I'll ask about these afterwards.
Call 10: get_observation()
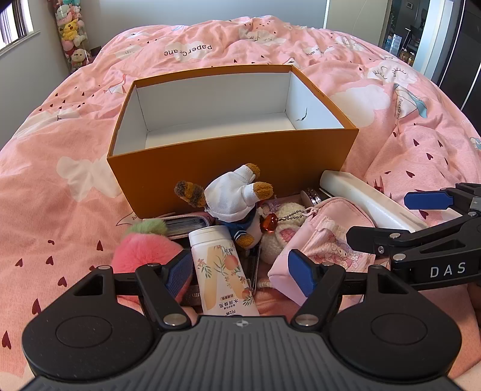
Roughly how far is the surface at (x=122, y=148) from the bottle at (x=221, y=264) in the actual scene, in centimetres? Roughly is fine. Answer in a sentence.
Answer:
From the surface at (x=122, y=148) to the bottle at (x=221, y=264) it is 19 centimetres.
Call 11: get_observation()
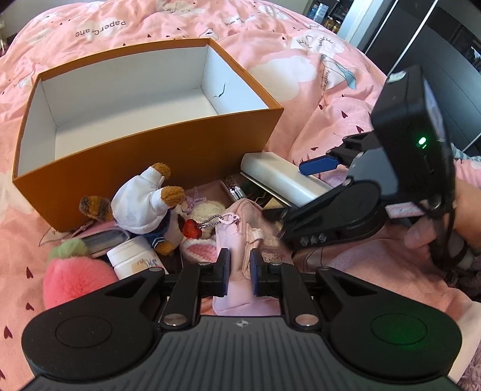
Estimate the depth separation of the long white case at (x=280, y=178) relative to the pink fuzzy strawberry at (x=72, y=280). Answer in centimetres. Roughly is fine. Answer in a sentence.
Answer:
Relative to the camera, the long white case at (x=280, y=178) is deeper than the pink fuzzy strawberry at (x=72, y=280) by 13 centimetres.
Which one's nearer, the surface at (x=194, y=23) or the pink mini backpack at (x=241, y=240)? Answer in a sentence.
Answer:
Of the surface at (x=194, y=23) and the pink mini backpack at (x=241, y=240), the lower depth value goes to the pink mini backpack at (x=241, y=240).
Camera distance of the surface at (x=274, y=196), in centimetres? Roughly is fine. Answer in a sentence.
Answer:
In camera coordinates, the surface at (x=274, y=196) has a depth of 28 centimetres.
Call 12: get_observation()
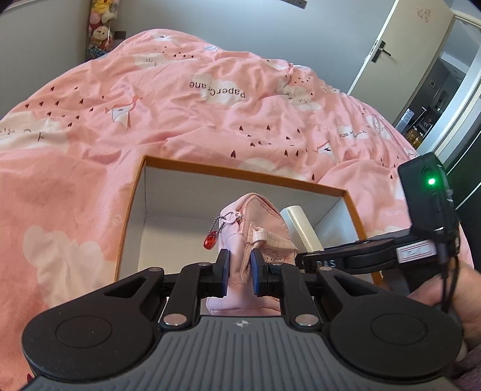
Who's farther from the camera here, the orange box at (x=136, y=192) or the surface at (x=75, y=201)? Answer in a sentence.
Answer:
For the orange box at (x=136, y=192) versus the surface at (x=75, y=201), the deeper object is the surface at (x=75, y=201).
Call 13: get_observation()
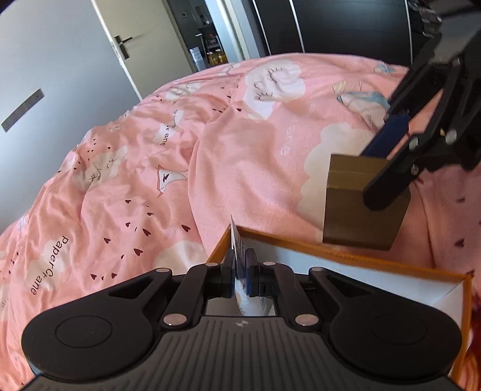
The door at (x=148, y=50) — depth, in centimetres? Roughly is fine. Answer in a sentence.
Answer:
The z-distance from the camera to the door at (x=148, y=50) is 167 centimetres.
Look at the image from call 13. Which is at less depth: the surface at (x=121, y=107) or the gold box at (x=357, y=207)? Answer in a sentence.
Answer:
Of the two, the surface at (x=121, y=107) and the gold box at (x=357, y=207), the one nearest the camera is the gold box at (x=357, y=207).
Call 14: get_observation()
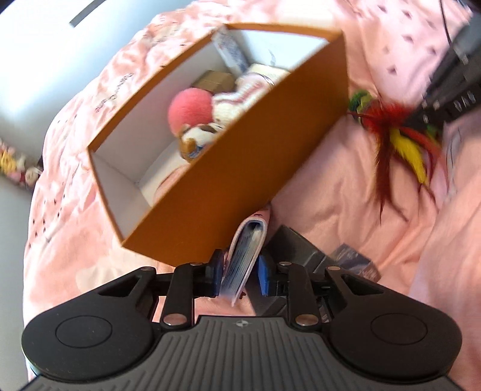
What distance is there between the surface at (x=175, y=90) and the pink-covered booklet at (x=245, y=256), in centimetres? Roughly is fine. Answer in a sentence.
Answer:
Going straight from the surface at (x=175, y=90) to the pink-covered booklet at (x=245, y=256) covers 29 centimetres.
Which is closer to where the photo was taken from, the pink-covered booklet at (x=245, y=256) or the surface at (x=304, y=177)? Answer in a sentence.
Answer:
Looking at the pink-covered booklet at (x=245, y=256) and the surface at (x=304, y=177), the camera sits closer to the pink-covered booklet at (x=245, y=256).
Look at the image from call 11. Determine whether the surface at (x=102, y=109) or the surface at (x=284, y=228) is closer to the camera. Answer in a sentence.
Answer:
Comparing the surface at (x=102, y=109) and the surface at (x=284, y=228), the smaller distance from the camera belongs to the surface at (x=284, y=228).
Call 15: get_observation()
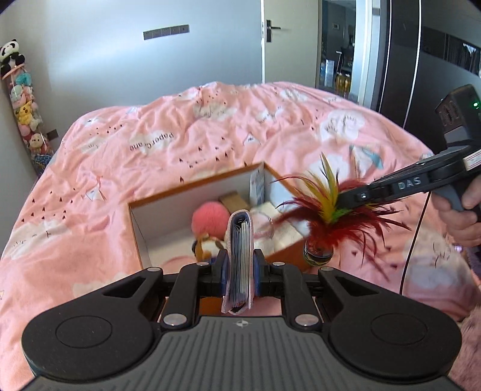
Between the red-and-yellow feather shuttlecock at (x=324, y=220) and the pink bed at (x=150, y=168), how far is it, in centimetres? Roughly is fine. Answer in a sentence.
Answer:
The pink bed at (x=150, y=168) and the red-and-yellow feather shuttlecock at (x=324, y=220) sit about 55 centimetres from each other.
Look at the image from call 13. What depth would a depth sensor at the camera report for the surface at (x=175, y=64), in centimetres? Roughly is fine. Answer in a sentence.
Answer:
Measured from the camera, the surface at (x=175, y=64) is 200 centimetres away.
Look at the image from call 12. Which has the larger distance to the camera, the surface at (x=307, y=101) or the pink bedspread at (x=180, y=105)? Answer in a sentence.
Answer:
Comparing the surface at (x=307, y=101) with the pink bedspread at (x=180, y=105), the object at greater depth is the surface at (x=307, y=101).
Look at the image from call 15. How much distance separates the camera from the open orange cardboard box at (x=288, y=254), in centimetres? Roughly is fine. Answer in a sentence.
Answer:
The open orange cardboard box at (x=288, y=254) lies at roughly 32 centimetres from the camera.
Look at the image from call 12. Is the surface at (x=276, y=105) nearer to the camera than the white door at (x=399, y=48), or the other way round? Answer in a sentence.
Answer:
Between the surface at (x=276, y=105) and the white door at (x=399, y=48), the nearer to the camera turns out to be the surface at (x=276, y=105).
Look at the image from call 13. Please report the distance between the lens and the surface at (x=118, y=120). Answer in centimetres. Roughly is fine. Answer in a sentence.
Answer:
The picture puts the surface at (x=118, y=120) at a depth of 98 centimetres.
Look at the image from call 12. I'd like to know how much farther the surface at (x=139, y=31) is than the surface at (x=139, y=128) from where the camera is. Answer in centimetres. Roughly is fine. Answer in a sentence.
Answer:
The surface at (x=139, y=31) is farther from the camera than the surface at (x=139, y=128) by 104 centimetres.
